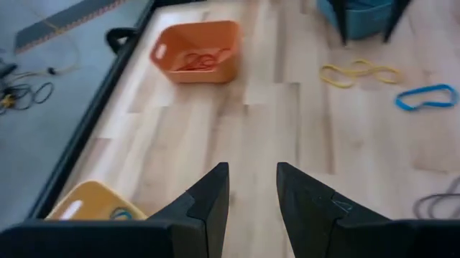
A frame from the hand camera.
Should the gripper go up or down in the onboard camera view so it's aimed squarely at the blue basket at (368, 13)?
up

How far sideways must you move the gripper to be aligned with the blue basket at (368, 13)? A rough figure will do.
right 20 cm

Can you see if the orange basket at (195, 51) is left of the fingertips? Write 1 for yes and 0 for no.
1

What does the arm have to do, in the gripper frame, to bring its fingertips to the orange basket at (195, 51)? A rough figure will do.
left 8 cm, up 5 cm and forward 39 cm

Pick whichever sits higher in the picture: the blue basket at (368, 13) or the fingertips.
the blue basket at (368, 13)

